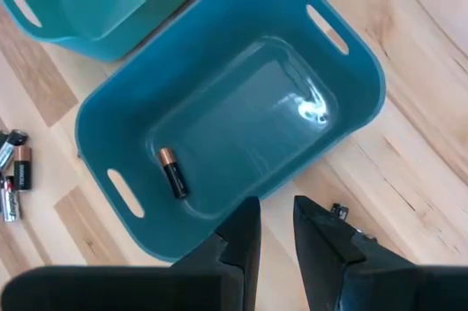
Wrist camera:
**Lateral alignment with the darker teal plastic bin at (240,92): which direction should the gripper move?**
left

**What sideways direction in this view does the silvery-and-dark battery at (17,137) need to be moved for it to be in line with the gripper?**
right

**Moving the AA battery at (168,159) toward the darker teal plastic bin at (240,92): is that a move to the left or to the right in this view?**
right

